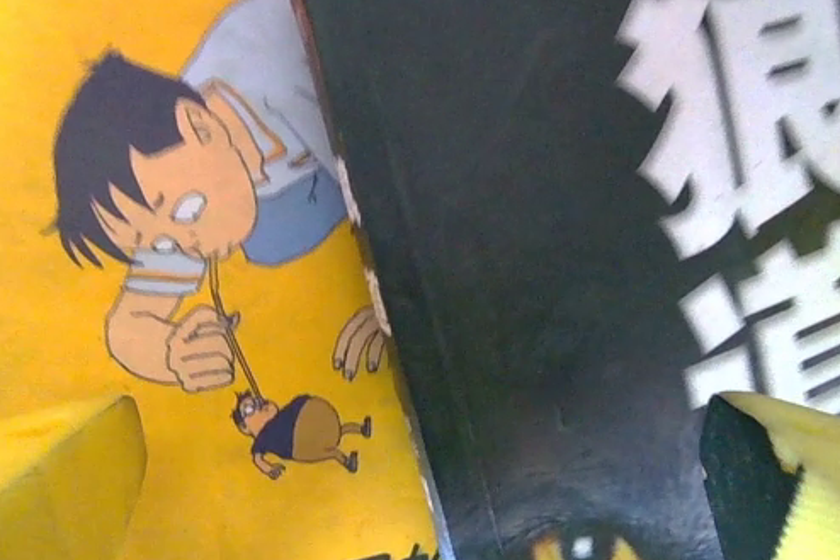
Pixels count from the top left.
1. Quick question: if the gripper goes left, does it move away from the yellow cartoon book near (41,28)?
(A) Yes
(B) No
(B)
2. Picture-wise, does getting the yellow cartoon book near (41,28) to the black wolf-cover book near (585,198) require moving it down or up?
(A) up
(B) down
(B)
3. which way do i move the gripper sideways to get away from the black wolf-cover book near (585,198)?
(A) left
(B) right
(A)
